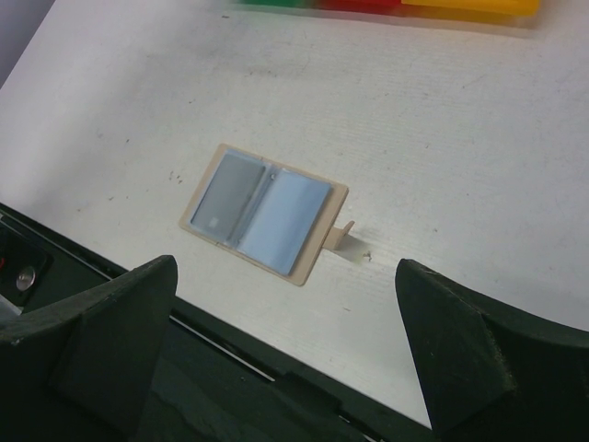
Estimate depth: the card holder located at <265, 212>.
Maybe 0.362 meters.
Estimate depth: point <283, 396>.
Maybe 0.309 meters.
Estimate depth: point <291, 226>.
Maybe 0.347 meters.
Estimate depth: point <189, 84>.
Maybe 0.462 meters.
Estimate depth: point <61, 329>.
Maybe 0.075 meters.
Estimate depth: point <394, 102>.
Maybe 0.357 meters.
